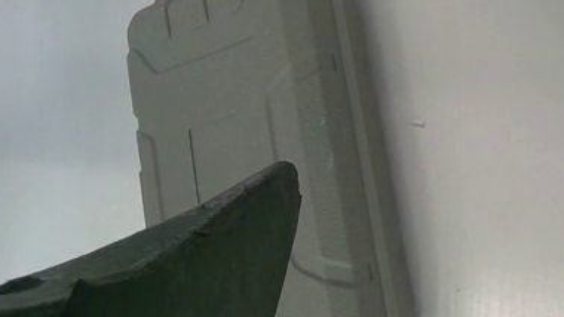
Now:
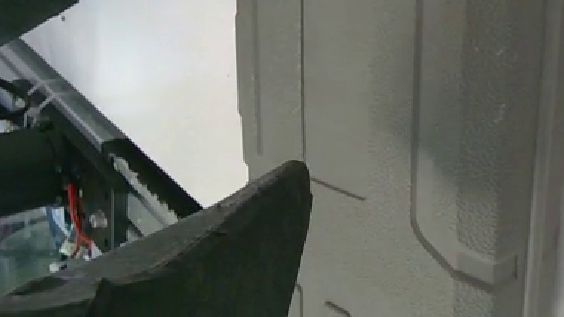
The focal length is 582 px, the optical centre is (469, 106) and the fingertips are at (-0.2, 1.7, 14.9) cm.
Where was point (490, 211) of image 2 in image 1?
[339, 227]
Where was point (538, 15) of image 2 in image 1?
[343, 100]
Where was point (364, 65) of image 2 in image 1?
[239, 165]
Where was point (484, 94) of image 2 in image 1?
[318, 150]
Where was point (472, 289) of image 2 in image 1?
[340, 289]
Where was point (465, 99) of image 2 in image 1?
[307, 159]
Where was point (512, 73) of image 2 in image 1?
[333, 134]
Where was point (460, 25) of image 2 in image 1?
[295, 114]
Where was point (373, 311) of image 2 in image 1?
out of view
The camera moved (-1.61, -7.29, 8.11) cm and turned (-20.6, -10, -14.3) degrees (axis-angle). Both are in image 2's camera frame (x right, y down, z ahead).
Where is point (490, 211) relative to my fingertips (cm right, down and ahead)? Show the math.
In image 1: (339, 227)
Lens distortion: small
With the camera's turn undone = (339, 227) rotated by (20.6, 10, 14.3) degrees = (444, -6)
Shift in y = -6 − 211 = -217 px
Pixels from centre = -6 − 106 = -112 px
Depth = (focal length × move down − pixels from centre × move ahead) / shift = (582 × (-7.29) − (-112) × 8.11) / (-217) = (-4242.78 − (-908.32)) / (-217) = -3334.46 / (-217) = 15.4 cm
Right of the camera = (x − centre x) × depth / focal length = (490 − 469) × 15.4 / 582 = 0.6 cm
Down from the camera = (y − centre y) × depth / focal length = (211 − 106) × 15.4 / 582 = 2.8 cm
From the fingertips = (right, down, depth) − fingertips = (0.6, 2.8, 15.4) − (-0.2, 1.7, 14.9) = (0.8, 1.1, 0.5) cm
If I closed now, would that point be between the fingertips? yes
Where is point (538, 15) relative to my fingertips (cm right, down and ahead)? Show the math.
In image 1: (343, 100)
Lens distortion: small
With the camera's turn undone = (343, 100) rotated by (20.6, 10, 14.3) degrees = (474, -136)
Shift in y = -136 − 15 = -151 px
Pixels from centre = -136 − 106 = -242 px
Depth = (focal length × move down − pixels from centre × move ahead) / shift = (582 × (-7.29) − (-242) × 8.11) / (-151) = (-4242.78 − (-1962.62)) / (-151) = -2280.16 / (-151) = 15.1 cm
Right of the camera = (x − centre x) × depth / focal length = (538 − 469) × 15.1 / 582 = 1.8 cm
Down from the camera = (y − centre y) × depth / focal length = (15 − 106) × 15.1 / 582 = -2.4 cm
From the fingertips = (right, down, depth) − fingertips = (1.8, -2.4, 15.1) − (-0.2, 1.7, 14.9) = (2.0, -4.1, 0.2) cm
If I closed now, would that point be between the fingertips? no
